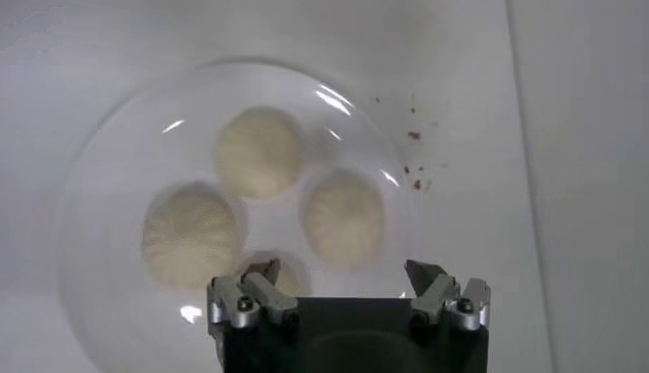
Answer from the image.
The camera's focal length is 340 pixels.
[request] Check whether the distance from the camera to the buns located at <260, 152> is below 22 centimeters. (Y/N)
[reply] N.
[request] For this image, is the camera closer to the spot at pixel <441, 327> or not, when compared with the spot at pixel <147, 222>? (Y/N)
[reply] Y.
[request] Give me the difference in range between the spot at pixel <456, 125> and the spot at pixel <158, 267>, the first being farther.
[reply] 11.8 centimeters.
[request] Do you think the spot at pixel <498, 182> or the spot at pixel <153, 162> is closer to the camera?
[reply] The spot at pixel <153, 162>.
